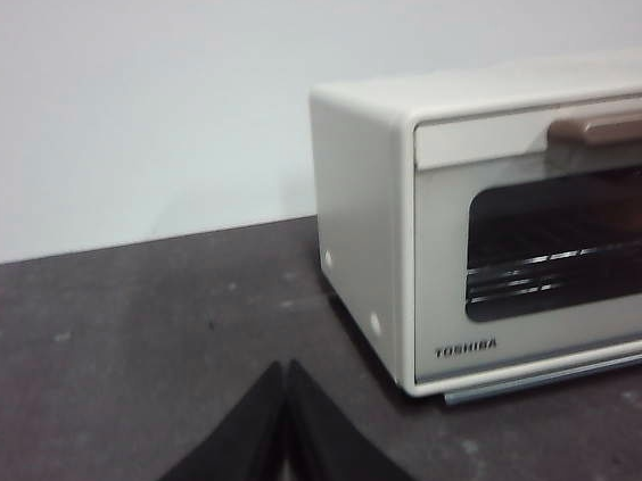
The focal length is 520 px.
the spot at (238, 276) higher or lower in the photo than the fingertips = higher
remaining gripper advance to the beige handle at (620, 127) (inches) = 6.2
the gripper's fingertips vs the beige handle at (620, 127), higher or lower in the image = lower
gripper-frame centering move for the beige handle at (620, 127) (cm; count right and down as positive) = (16.4, -3.8)
